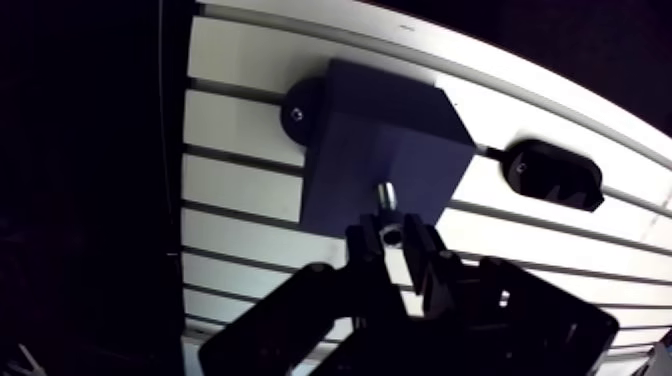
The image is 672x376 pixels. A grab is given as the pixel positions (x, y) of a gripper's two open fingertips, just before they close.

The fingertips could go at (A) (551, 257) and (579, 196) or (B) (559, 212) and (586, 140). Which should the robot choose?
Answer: B

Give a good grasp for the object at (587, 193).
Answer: [[521, 206], [577, 148]]

